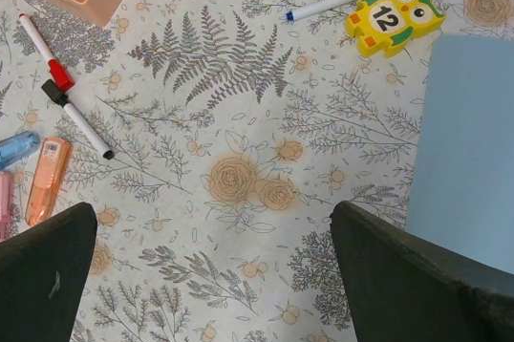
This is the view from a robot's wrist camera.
- Test item: indicate whether the white pen at column 52, row 91 is located left or right of the gripper. Tell me briefly.
- It's left for the white pen at column 52, row 91.
- find the forward offset of the white pen at column 52, row 91 from the fingertips along the approach axis
Tell me briefly.
- Roughly 22.7 cm.
